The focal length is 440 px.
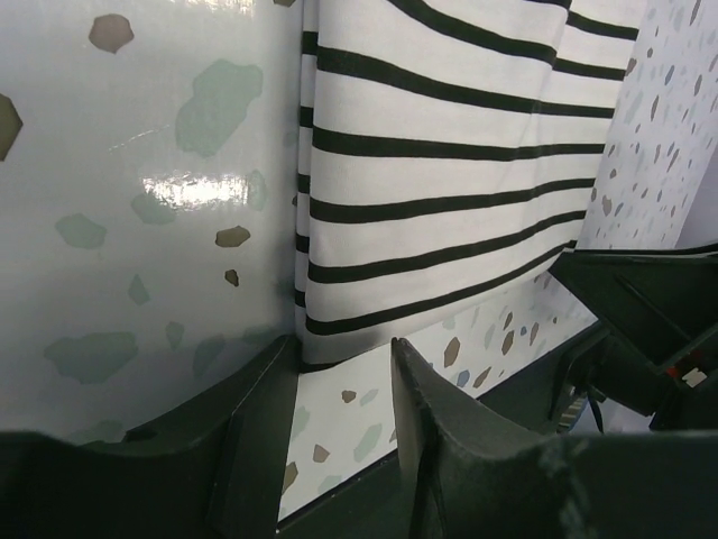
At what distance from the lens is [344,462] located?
0.20 m

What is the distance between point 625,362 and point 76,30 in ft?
1.55

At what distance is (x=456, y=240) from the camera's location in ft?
0.56

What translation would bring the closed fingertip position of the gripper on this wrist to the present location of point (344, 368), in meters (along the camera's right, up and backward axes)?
(0.000, -0.015, -0.030)

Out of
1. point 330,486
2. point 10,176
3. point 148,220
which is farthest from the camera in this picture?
point 330,486

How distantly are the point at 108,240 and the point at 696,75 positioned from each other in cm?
47.2

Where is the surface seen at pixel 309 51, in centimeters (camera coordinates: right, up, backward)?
(-1.5, 5.9, -11.5)

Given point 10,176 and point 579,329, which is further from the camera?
point 579,329

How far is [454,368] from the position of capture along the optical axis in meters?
0.25

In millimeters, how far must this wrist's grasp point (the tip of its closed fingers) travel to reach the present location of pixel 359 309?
14

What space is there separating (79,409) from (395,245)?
0.332ft

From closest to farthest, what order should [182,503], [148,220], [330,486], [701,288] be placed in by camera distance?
[182,503], [148,220], [330,486], [701,288]

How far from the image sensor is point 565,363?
1.266 ft

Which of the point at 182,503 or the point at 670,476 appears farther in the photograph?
the point at 182,503

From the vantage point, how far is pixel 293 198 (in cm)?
13.1

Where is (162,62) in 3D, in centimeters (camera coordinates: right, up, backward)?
(-4.4, 4.6, -9.4)

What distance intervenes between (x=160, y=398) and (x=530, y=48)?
173 millimetres

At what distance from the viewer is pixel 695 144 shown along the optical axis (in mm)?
463

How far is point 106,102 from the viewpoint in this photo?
0.09 meters

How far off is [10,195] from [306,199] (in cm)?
6.9

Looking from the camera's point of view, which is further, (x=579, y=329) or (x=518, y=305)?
(x=579, y=329)

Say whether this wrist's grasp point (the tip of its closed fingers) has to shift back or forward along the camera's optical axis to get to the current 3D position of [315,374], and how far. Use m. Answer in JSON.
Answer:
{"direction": "forward", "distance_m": 0.019}

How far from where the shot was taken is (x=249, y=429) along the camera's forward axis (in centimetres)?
8.4

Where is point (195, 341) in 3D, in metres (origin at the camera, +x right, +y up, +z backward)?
(-0.049, -0.020, -0.125)

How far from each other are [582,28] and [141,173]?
196mm

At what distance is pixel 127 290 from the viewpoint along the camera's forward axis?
0.350 feet

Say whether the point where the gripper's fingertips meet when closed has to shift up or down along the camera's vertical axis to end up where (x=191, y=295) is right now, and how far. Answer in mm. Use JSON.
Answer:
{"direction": "up", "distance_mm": 18}
